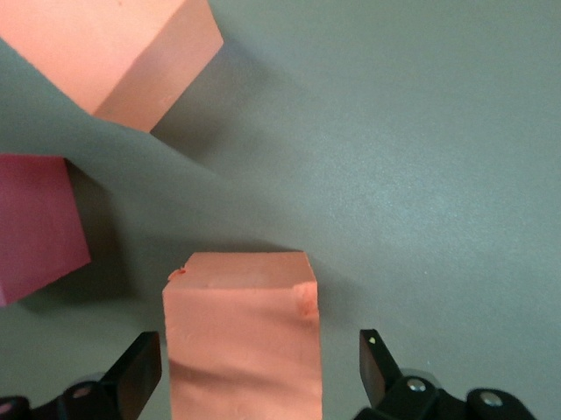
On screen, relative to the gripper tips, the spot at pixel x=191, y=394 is lower.
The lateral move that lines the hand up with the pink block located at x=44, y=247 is 10.0 centimeters left.
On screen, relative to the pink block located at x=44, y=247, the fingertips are lower.
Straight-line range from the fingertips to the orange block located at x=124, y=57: 13.1 centimeters.
